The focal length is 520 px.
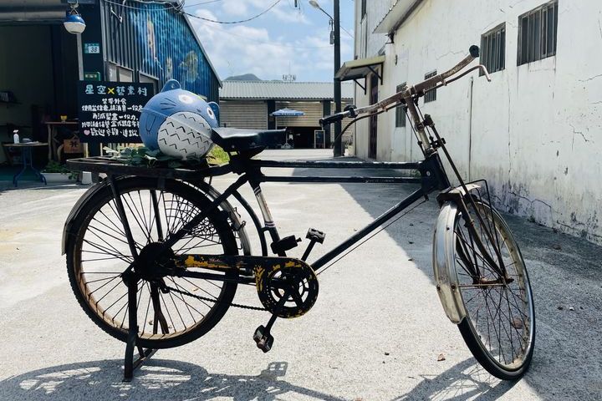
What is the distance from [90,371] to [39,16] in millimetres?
10535

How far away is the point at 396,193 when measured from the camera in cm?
918

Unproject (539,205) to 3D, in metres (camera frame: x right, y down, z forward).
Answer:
(2.79, 0.06, 6.04)

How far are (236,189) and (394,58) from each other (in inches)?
479

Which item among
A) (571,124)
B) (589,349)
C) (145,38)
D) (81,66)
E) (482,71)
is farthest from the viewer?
(145,38)

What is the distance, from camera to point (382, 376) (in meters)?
2.52

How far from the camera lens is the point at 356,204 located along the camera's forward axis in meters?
7.96

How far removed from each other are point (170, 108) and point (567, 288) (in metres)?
3.09

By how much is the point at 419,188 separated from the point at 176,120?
47.7 inches

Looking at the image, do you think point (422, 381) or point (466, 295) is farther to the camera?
point (466, 295)

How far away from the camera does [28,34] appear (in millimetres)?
16641

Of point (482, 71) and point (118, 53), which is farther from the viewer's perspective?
point (118, 53)

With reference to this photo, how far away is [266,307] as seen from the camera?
8.27ft

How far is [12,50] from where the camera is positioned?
1630cm

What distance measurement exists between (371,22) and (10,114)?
12016 millimetres

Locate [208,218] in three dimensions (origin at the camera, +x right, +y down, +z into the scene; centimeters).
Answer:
(-46, 9, 256)

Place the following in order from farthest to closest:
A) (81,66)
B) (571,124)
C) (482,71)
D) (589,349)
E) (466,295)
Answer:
(81,66) → (571,124) → (466,295) → (589,349) → (482,71)

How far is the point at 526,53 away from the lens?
21.4 feet

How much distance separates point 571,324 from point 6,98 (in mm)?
16459

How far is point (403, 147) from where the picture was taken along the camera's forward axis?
1235 cm

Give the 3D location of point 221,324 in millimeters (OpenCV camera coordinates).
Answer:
(-489, 769, 3197)

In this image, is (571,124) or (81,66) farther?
(81,66)

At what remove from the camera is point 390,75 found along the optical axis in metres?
14.1
